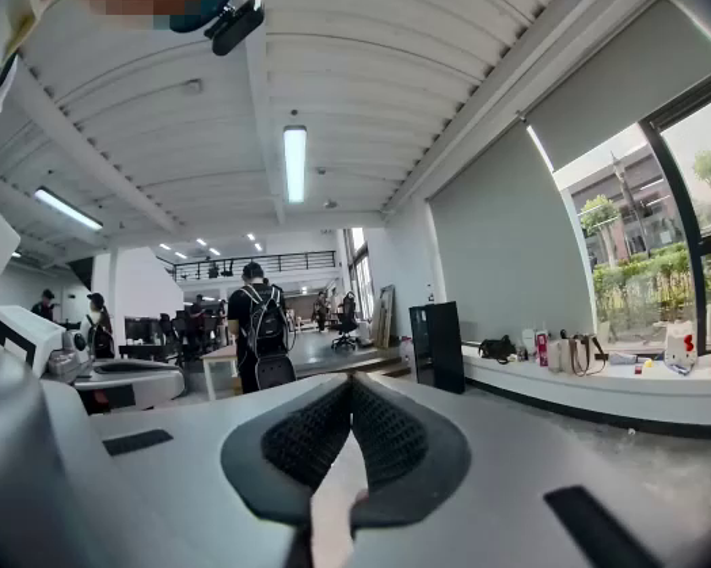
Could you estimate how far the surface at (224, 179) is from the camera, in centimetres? around 223.4 centimetres
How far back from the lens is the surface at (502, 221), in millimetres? around 1779 millimetres
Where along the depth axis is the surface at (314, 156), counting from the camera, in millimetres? around 2174 millimetres
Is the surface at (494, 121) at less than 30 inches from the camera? no
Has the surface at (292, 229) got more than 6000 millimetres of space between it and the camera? no
